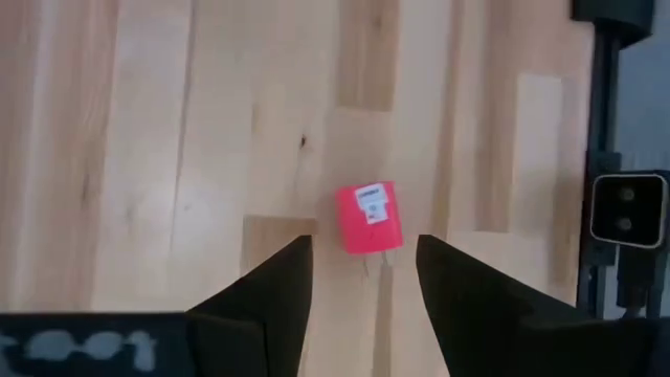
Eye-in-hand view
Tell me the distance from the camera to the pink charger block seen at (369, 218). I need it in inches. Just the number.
7.4

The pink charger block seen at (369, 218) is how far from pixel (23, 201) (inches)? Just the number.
8.2

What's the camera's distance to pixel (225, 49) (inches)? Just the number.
8.5

